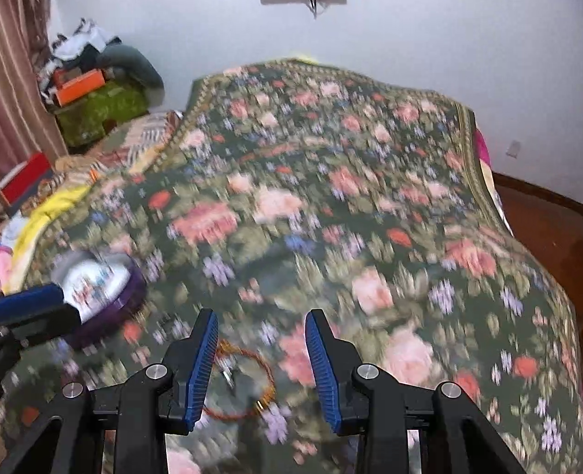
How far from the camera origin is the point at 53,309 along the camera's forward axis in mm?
122

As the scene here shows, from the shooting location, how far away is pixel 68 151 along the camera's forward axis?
4.406ft

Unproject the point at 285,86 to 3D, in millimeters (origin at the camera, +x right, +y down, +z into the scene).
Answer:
(-5, -379, 649)

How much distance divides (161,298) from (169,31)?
5.345ft

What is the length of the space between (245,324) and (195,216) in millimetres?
120

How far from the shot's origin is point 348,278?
22.2 centimetres

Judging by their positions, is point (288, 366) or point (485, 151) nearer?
point (288, 366)

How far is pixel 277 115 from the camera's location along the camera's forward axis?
61.3cm

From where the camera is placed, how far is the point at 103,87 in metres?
1.125

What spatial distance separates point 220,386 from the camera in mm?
181

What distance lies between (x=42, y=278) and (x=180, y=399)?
12.27 inches

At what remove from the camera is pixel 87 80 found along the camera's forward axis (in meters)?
1.012

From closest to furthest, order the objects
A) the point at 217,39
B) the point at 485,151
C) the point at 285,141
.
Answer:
the point at 285,141, the point at 485,151, the point at 217,39

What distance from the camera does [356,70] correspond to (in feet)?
3.977

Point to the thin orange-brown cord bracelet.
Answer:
[241,385]

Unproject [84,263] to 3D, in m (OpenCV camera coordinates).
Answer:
(-0.205, 0.025, 0.230)

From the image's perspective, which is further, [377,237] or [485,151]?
[485,151]

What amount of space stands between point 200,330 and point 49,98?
1.826 m
